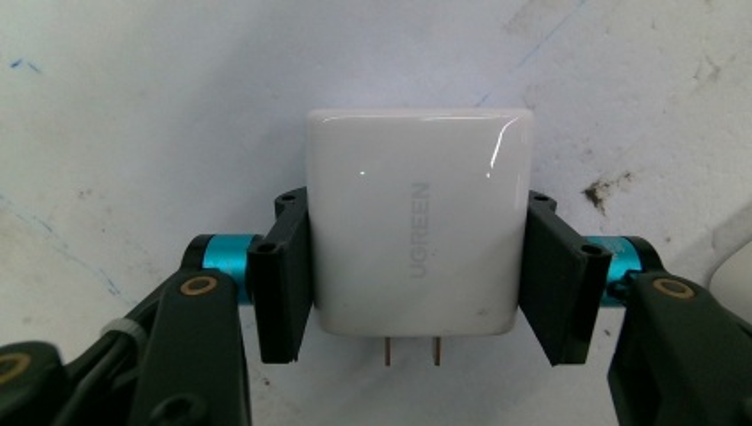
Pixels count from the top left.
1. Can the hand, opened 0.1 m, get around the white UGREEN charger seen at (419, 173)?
Yep
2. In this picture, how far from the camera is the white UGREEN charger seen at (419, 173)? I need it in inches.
2.7
